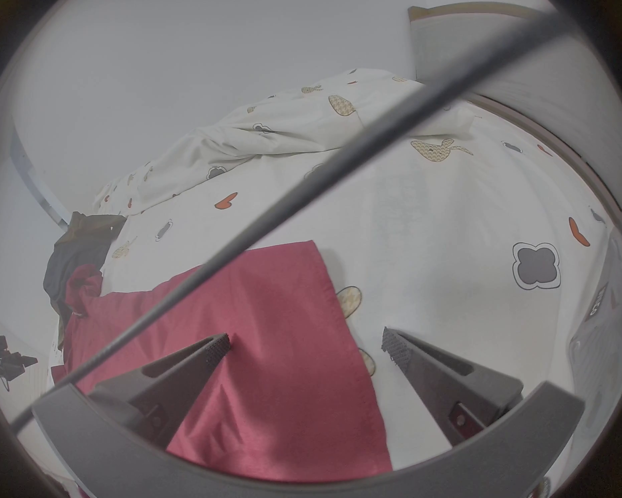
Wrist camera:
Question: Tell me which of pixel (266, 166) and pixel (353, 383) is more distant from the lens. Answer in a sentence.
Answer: Between pixel (266, 166) and pixel (353, 383), the greater distance from the camera belongs to pixel (266, 166).

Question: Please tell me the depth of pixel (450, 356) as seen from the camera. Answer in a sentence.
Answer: The camera is separated from pixel (450, 356) by 1.9 inches.

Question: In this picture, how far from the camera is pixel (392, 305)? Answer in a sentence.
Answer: From where the picture was taken, pixel (392, 305) is about 3.7 inches away.

